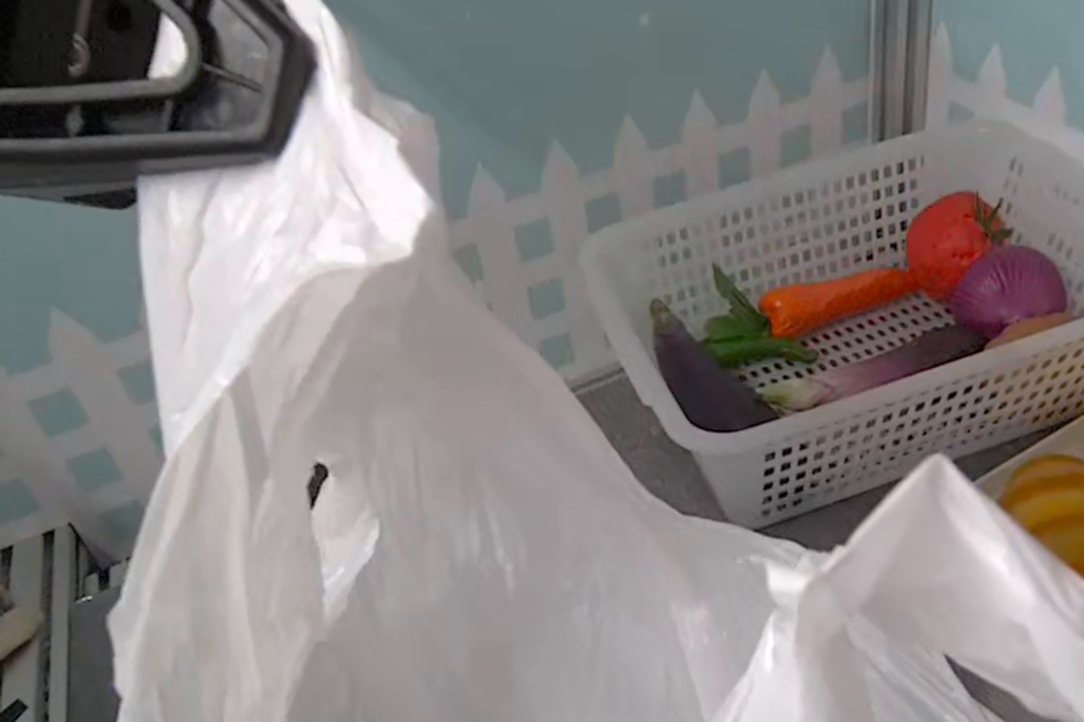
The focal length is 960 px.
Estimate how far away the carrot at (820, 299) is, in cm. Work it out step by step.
Actual size ≈ 11.6 cm
Endpoints: (768, 319), (904, 269)
Size in the image = √((904 - 768)² + (319 - 269)²) = 145 px
Depth = focal length × actual size / size in the image = 960 × 11.6 / 145 = 76.8 cm
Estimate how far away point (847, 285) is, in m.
0.733
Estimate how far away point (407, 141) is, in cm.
11.7
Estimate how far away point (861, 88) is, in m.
0.809
